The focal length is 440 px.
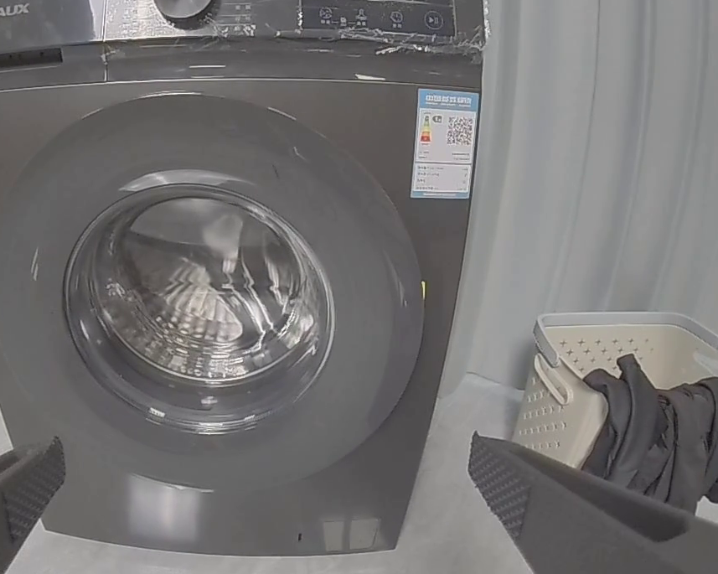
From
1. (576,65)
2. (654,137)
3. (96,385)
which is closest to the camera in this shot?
(96,385)

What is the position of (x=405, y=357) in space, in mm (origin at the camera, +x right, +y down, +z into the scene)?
(50, 74, 470)

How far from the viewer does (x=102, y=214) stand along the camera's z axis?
378mm

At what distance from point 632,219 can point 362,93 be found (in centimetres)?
90.1

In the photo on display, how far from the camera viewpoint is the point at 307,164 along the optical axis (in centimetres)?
37.5

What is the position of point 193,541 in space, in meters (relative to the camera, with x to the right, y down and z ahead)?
(-0.240, 0.414, 0.615)

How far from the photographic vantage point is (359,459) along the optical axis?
58.4cm

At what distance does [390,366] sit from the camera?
475mm

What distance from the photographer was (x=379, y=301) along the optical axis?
446 mm

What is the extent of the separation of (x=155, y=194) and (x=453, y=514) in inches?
30.14

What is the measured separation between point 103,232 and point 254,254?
17.2cm

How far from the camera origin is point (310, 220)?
407 millimetres

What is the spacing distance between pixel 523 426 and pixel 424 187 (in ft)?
1.882

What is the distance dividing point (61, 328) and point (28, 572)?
48.0 cm

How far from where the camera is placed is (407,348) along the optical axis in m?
0.466

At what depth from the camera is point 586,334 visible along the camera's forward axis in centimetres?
82.6

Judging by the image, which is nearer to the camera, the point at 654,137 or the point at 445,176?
the point at 445,176

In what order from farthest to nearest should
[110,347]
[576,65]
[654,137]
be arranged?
[654,137] > [576,65] > [110,347]

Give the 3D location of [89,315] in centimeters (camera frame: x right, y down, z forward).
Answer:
(-31.7, 4.2, 45.6)

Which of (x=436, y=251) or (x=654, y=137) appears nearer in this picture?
(x=436, y=251)

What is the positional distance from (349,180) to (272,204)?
76mm

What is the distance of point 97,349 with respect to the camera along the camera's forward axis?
464mm

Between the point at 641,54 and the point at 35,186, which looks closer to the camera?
the point at 35,186
